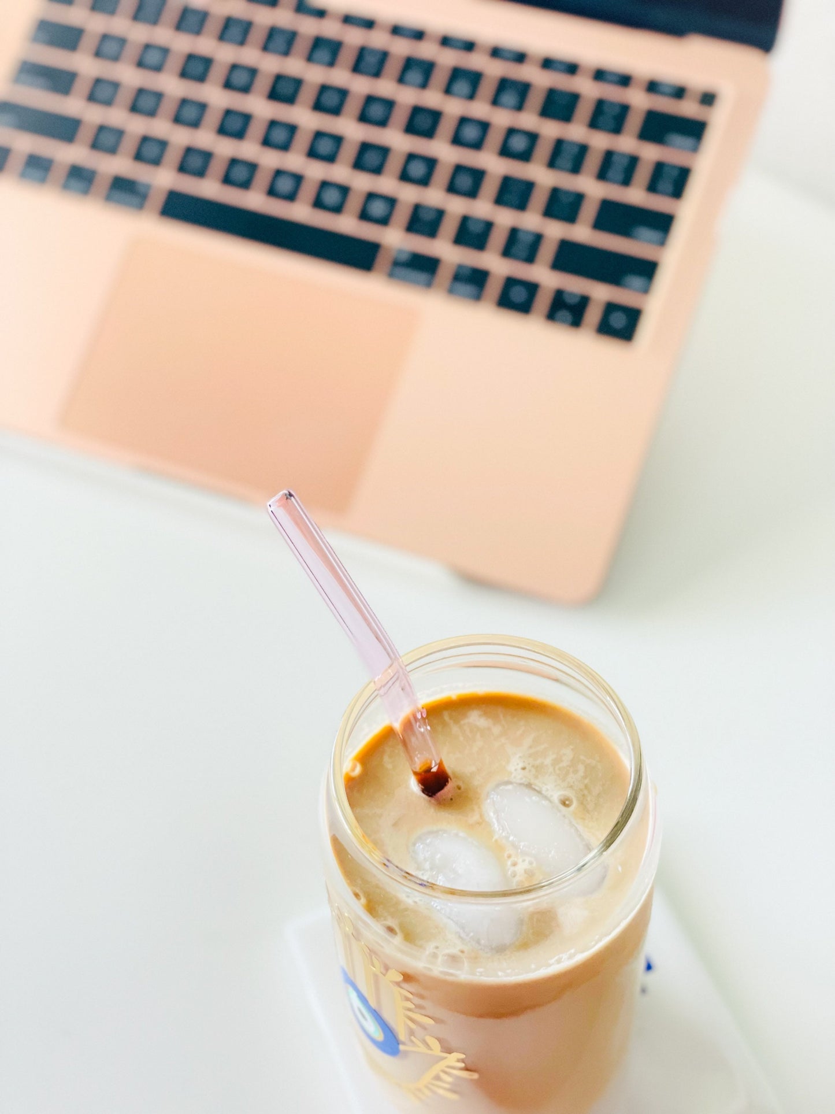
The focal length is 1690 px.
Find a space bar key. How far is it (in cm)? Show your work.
Position in the image: (272, 229)
Endpoints: (165, 203), (377, 256)
Apparent size = √((377 - 165)² + (256 - 203)²) = 219 px
True size ≈ 8.1 cm
Distance from the camera = focal length · true size / apparent size = 1690 · 8.1 / 219 = 62.5 cm
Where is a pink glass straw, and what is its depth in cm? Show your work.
Position in the image: (363, 639)
Endpoints: (283, 491), (445, 785)
Apparent size = √((445 - 283)² + (785 - 491)²) = 336 px
True size ≈ 8.3 cm
Distance from the camera = focal length · true size / apparent size = 1690 · 8.3 / 336 = 41.7 cm
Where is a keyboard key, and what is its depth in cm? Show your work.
Position in the image: (604, 265)
Endpoints: (556, 254), (652, 277)
Apparent size = √((652 - 556)² + (277 - 254)²) = 99 px
True size ≈ 3.5 cm
Distance from the camera = focal length · true size / apparent size = 1690 · 3.5 / 99 = 59.7 cm
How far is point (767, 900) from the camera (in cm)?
50.9
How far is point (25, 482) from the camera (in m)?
0.606
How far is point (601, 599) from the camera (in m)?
0.570
